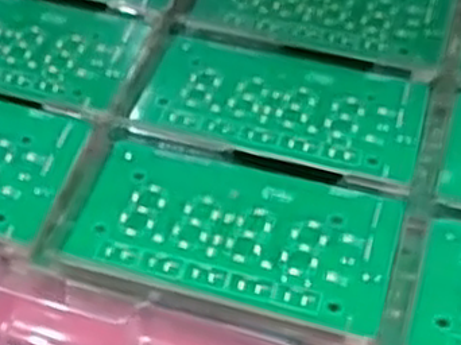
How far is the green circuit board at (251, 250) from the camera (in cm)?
32.3
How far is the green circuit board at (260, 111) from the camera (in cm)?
36.6
